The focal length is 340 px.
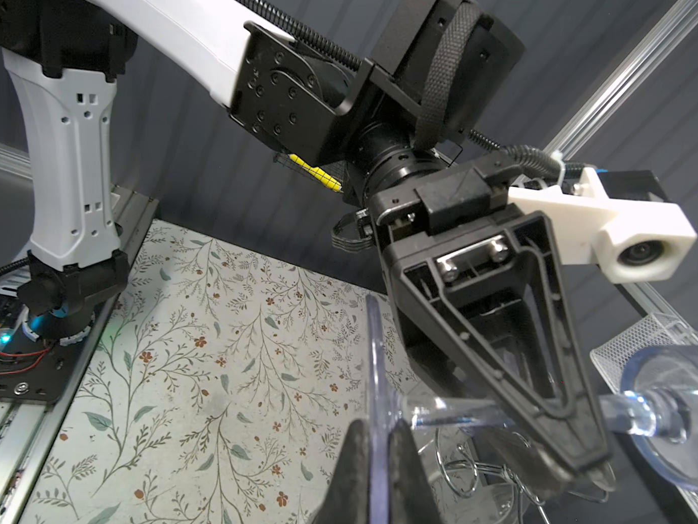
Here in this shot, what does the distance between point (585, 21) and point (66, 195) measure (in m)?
0.859

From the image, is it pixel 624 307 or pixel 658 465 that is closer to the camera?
pixel 658 465

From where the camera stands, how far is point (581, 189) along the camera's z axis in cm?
15.6

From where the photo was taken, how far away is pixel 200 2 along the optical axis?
0.217m

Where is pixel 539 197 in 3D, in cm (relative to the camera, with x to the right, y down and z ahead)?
(8.6, -2.7, 14.4)

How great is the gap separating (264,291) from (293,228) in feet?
0.563

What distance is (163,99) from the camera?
2.026ft

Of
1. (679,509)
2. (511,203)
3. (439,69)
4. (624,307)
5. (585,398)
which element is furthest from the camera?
(624,307)

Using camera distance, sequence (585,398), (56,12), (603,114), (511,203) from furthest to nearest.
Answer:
(603,114) → (56,12) → (511,203) → (585,398)

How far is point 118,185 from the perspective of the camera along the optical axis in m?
0.714

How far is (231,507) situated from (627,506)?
599mm

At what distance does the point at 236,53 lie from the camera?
0.698ft

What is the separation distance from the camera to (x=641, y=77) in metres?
0.650

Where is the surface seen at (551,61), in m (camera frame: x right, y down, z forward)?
(0.413, -0.383, 0.636)

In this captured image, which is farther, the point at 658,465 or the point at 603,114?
the point at 603,114

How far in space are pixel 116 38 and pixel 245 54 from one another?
0.200m

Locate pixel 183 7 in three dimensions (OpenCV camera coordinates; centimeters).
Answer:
(-10.5, -15.4, 22.2)

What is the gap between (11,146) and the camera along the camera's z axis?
0.633 meters

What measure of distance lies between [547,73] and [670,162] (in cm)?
28.2

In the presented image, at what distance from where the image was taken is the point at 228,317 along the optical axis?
2.126ft

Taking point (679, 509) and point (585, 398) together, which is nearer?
point (585, 398)

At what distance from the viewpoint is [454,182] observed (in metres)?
0.138

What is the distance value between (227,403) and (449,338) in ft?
1.680
